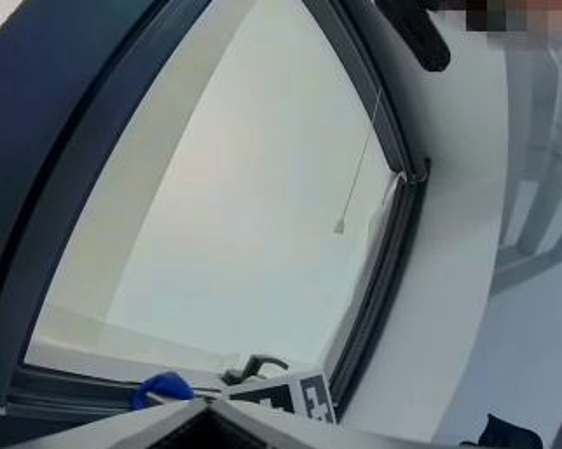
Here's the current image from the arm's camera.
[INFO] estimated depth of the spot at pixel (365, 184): 30 in.
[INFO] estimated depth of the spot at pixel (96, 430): 2 in.
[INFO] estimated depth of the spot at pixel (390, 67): 24 in.
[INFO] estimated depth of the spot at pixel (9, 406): 4 in.
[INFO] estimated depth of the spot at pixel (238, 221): 16 in.
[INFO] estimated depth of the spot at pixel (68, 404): 7 in.
